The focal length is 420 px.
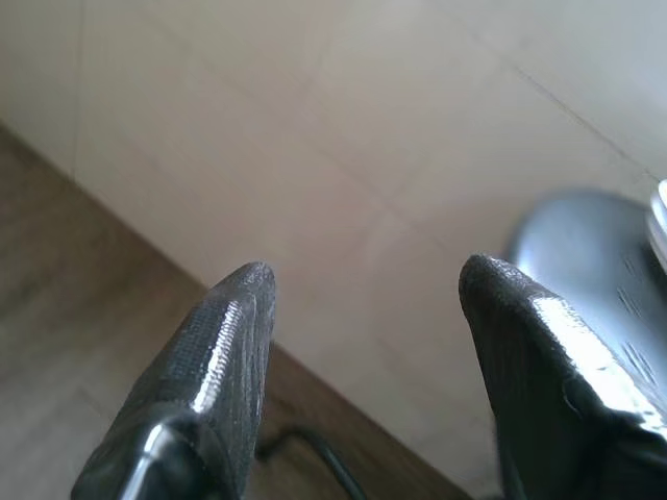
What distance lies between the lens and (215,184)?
78.5 centimetres

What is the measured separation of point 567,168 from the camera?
49.2 centimetres

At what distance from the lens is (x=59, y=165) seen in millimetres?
913

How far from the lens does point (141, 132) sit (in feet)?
2.64

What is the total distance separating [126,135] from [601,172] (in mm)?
796

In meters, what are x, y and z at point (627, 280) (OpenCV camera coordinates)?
(0.195, 0.023, 0.277)

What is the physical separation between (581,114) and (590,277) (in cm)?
27.4

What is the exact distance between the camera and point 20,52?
82.9 cm

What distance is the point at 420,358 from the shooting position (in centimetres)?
76.9

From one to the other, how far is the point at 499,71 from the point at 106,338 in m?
0.81

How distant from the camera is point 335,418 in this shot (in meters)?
0.89

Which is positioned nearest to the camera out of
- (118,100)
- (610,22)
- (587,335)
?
(587,335)

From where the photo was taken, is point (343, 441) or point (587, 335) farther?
point (343, 441)

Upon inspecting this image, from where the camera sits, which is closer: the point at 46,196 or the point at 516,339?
the point at 516,339

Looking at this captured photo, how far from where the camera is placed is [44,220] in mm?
880

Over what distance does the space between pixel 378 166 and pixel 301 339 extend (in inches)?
16.98

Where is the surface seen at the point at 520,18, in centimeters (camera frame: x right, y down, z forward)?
(19.6, -23.8, 43.7)

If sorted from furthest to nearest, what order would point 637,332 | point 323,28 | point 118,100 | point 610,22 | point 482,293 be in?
1. point 118,100
2. point 323,28
3. point 610,22
4. point 637,332
5. point 482,293

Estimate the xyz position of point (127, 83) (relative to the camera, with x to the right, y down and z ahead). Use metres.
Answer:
(-0.377, -0.298, 0.772)

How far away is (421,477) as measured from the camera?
90.4 centimetres

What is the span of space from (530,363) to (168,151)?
0.83 metres

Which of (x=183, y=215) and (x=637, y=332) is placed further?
(x=183, y=215)

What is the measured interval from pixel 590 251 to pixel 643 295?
41mm
